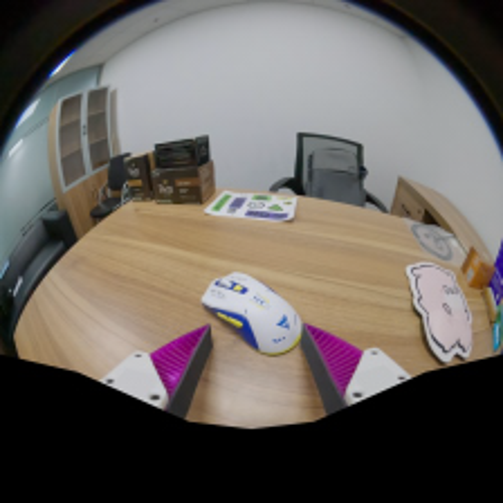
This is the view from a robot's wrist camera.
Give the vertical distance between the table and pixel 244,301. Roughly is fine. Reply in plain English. Its height is 34 mm.
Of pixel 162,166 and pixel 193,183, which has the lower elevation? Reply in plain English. It's pixel 193,183.
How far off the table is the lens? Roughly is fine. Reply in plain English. The camera is at 196 mm.
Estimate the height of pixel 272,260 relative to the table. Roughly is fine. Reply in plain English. It's 0 mm up.
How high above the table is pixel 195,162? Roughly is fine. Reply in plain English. It's 111 mm up.
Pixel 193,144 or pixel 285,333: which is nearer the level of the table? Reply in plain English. It's pixel 285,333.
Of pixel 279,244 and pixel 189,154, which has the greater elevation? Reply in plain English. It's pixel 189,154.
